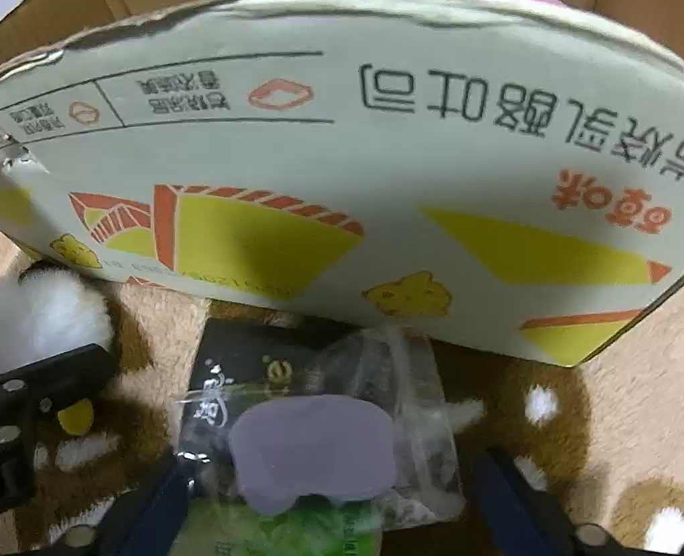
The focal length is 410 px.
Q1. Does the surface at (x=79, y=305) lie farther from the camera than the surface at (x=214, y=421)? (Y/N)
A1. Y

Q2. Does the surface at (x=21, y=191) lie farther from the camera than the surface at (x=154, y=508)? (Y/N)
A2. Y

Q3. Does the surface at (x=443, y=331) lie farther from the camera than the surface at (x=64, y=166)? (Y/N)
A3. Y

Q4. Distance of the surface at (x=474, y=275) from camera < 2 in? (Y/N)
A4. N

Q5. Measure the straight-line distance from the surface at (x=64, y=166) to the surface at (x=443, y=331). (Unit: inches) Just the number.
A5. 4.7

